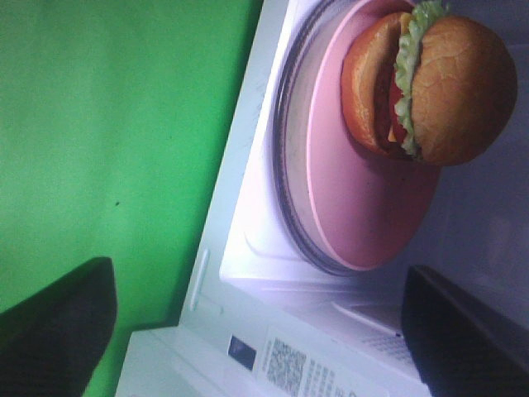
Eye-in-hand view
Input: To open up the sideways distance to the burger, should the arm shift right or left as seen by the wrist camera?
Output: left
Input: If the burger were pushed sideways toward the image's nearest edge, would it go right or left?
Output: right
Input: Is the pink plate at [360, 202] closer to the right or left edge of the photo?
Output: right
